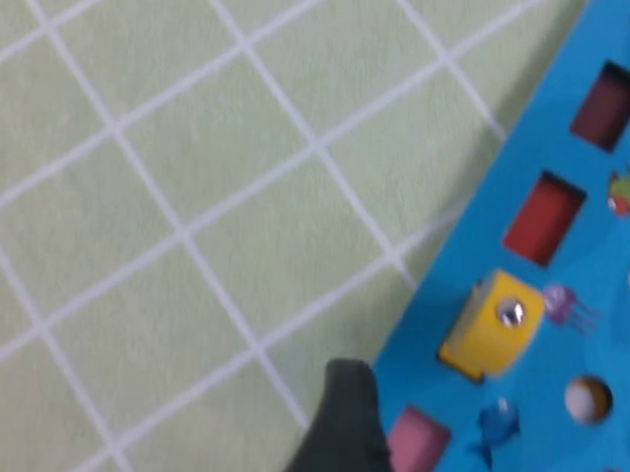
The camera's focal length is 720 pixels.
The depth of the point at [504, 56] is 9 inches.
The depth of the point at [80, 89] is 10 inches.
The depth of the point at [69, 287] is 9 inches.
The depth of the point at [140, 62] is 10 inches.
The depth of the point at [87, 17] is 10 inches.
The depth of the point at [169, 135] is 9 inches.
